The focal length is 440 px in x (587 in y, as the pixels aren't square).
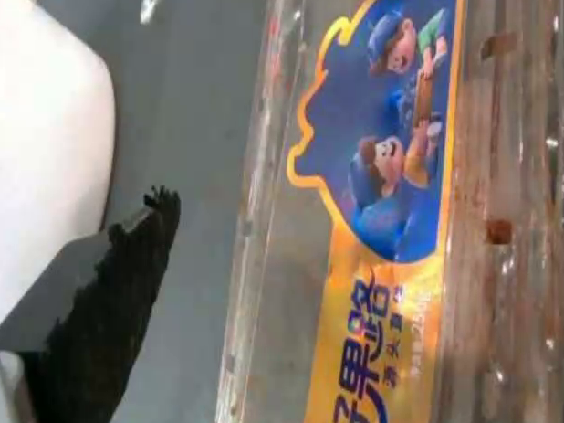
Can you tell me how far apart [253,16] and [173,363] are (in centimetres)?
14.2

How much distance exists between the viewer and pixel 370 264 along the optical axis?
11.6cm

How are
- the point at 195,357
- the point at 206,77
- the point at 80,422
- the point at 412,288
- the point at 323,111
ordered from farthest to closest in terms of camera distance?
the point at 206,77 → the point at 195,357 → the point at 323,111 → the point at 412,288 → the point at 80,422

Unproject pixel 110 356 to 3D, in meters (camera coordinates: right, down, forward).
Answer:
(-0.033, 0.021, 0.091)

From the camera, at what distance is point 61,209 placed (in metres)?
0.295

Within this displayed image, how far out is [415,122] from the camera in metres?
0.115

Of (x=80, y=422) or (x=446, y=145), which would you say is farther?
(x=446, y=145)

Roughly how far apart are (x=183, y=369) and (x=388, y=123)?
154 millimetres

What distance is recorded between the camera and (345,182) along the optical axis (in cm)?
12.6

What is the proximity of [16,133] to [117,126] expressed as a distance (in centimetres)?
7.2

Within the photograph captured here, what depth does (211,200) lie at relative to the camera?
0.237 m

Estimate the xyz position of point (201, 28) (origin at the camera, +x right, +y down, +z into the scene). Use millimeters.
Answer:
(-48, -83, 276)

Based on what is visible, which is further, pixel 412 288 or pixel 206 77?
pixel 206 77

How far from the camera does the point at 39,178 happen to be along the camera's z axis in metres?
0.283

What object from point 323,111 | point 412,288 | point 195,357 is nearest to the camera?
point 412,288

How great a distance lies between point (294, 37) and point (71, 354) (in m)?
0.108

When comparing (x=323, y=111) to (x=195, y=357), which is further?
(x=195, y=357)

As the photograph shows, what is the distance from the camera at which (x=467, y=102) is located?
10.6 cm

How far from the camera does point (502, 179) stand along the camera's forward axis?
0.099 meters

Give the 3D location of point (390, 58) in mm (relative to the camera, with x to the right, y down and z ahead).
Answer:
(31, -33, 126)

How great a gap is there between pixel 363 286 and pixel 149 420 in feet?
0.555

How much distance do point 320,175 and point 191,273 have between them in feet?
0.409

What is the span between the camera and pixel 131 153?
12.22 inches
